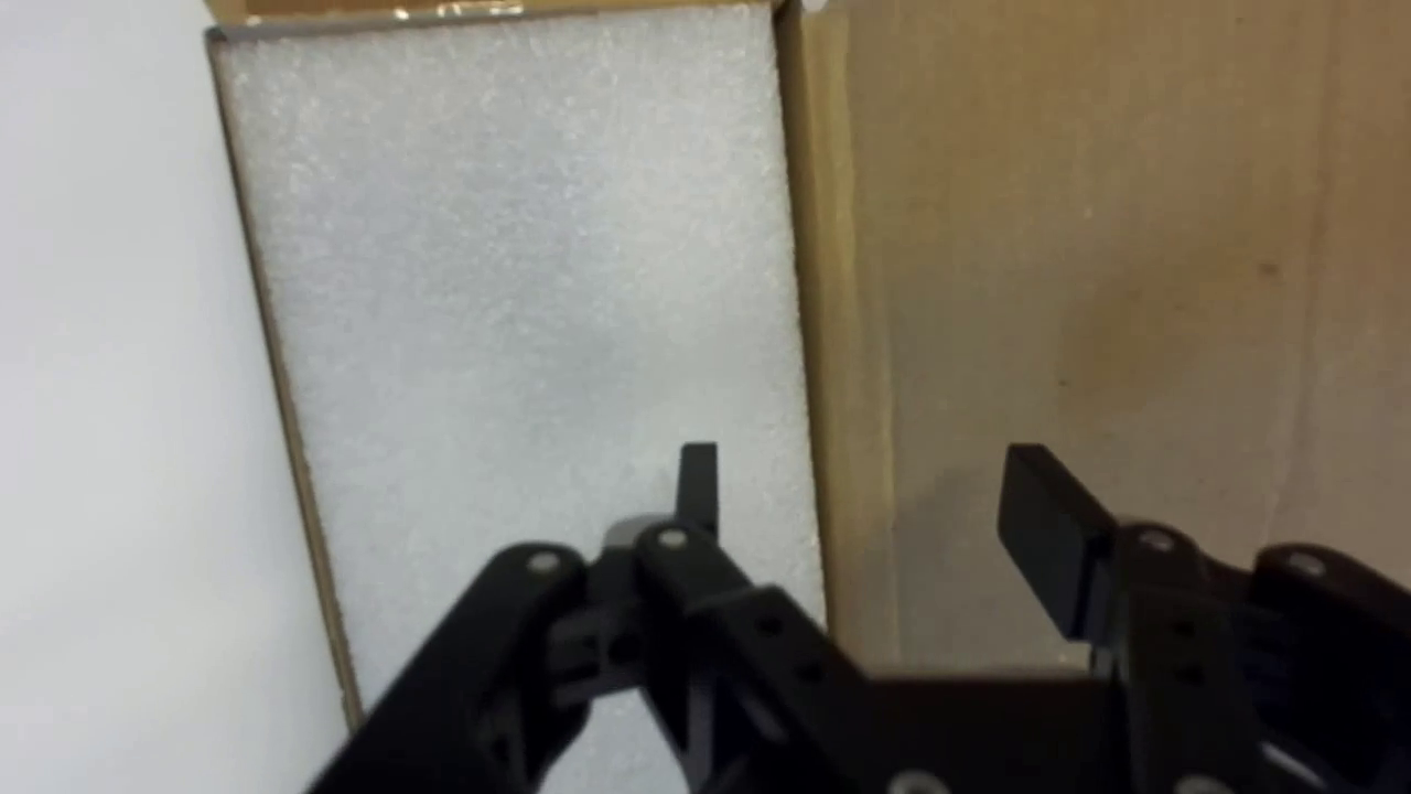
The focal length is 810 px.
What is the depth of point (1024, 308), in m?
0.209
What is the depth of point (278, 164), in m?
0.173
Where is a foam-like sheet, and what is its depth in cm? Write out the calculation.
Pixel: (512, 174)
Opposite edges: (287, 375), (794, 277)
Span in pixels = sqrt((794 - 287)**2 + (375 - 277)**2) = 516 px
Real span ~ 12.1 cm
Distance = focal length * real span / span in pixels = 810 * 12.1 / 516 = 19.0 cm
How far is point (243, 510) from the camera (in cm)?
21.2
